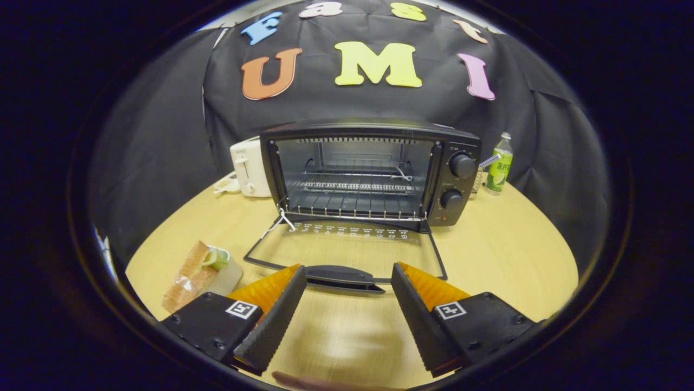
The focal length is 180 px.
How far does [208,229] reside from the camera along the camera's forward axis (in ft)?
0.918

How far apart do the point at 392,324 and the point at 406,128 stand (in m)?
0.279

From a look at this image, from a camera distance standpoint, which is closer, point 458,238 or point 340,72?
point 458,238

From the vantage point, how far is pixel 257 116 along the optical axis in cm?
57.7

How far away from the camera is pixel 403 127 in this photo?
204 millimetres

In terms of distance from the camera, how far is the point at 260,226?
1.017ft

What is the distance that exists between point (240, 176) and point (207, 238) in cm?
19.3

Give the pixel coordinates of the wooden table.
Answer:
(504, 255)

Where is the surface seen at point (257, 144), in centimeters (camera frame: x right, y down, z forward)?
(-20.5, -13.5, 32.4)

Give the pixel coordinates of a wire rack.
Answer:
(352,187)

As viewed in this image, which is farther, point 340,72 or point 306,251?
point 340,72

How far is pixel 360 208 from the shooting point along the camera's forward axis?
0.307m

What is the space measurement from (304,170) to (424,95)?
55.8cm

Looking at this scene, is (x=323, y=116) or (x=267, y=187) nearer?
(x=267, y=187)

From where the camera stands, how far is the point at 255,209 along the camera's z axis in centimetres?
36.5

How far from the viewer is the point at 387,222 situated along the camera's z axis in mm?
305

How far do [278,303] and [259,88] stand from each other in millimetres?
826

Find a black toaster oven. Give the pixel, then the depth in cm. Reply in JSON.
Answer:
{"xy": [374, 174], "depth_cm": 45.0}

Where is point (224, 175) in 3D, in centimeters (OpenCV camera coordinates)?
(-64.6, -13.6, 70.4)

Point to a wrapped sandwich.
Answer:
(198,274)

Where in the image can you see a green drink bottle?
(499,164)

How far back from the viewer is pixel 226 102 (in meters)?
0.522

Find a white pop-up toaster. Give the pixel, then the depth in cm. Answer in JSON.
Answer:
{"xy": [248, 168], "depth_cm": 35.2}
